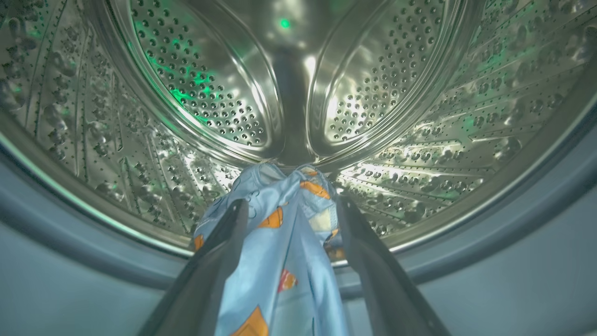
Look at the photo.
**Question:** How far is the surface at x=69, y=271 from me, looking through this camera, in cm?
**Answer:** Estimated at 11.4cm.

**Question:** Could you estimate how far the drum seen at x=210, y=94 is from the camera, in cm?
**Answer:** Around 40.6cm.

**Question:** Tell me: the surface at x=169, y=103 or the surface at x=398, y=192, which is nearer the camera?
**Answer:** The surface at x=398, y=192, I think.

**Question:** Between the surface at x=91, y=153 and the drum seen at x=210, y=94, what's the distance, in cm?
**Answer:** Looks like 20.1cm.

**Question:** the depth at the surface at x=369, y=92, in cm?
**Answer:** Estimated at 40.7cm.

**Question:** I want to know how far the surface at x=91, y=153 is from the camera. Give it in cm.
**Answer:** 26.0cm.

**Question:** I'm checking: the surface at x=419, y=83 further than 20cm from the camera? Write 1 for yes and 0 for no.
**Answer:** 1

